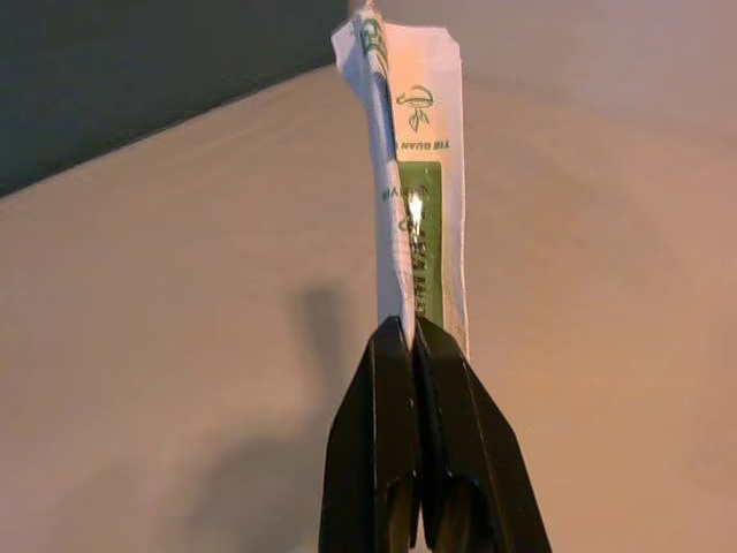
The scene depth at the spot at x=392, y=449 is 67 millimetres.
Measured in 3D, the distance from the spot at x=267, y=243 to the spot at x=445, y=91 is 329 millimetres.
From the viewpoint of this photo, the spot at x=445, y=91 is 147 millimetres away.
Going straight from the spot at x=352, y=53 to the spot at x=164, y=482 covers 251 millimetres.
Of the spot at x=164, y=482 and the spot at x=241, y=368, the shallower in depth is the spot at x=164, y=482.
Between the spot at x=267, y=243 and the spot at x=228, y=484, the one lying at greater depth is the spot at x=267, y=243.
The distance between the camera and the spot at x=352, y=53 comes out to 140 millimetres.
